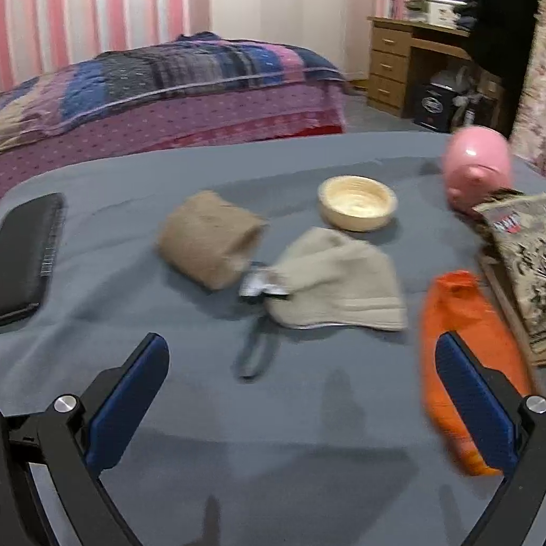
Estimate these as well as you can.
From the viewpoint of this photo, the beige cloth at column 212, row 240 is 19.6 cm away.
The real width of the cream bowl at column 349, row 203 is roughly 6.5 cm.
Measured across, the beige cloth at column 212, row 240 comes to 6.5 cm.
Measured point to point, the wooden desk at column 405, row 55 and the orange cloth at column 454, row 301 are 227.8 cm apart.
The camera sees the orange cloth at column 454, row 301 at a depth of 19.2 cm.
